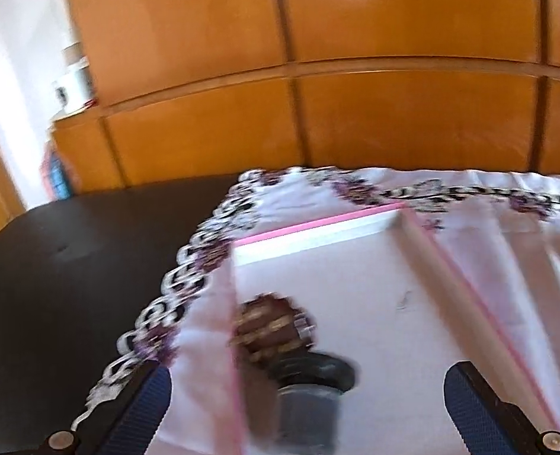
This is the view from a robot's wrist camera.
Is point (262, 356) nearer to the camera than point (76, 102), or the other way round? Return JSON. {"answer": "point (262, 356)"}
In terms of distance from the camera, does point (141, 75) exceed point (325, 420)? Return JSON. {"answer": true}
how far away is point (272, 105) from the camera in this shot
I need it in meters. Return JSON. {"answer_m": 0.556}
